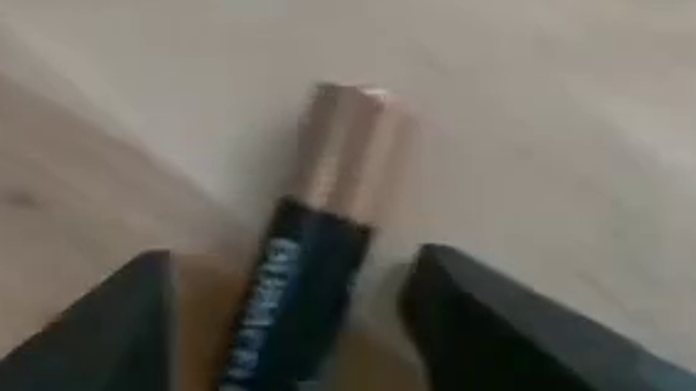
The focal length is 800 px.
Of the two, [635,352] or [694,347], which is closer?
[635,352]

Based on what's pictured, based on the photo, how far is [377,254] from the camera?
103mm

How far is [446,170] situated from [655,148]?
0.025 metres

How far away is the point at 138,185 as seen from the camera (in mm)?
102

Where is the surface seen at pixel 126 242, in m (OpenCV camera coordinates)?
(-0.029, 0.006, 0.102)

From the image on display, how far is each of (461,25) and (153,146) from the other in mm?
42

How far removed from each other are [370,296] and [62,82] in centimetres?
4.9

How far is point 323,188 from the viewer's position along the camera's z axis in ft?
0.314

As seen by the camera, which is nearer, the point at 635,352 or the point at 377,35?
the point at 635,352

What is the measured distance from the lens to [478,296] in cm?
9.3

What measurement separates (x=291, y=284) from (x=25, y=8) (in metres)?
0.051

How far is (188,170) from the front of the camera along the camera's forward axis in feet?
0.335

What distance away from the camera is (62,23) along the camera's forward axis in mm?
102

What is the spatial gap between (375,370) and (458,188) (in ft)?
0.082

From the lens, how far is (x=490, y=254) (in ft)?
0.339

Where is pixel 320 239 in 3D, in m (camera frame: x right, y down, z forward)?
(-0.003, 0.005, 0.095)

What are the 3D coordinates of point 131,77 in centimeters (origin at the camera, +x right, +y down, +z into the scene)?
(-2.9, -1.6, 10.2)

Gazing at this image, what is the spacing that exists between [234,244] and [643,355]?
0.048 meters

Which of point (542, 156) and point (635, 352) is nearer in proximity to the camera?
point (635, 352)

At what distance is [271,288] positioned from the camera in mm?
96

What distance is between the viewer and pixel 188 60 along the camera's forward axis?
102 mm
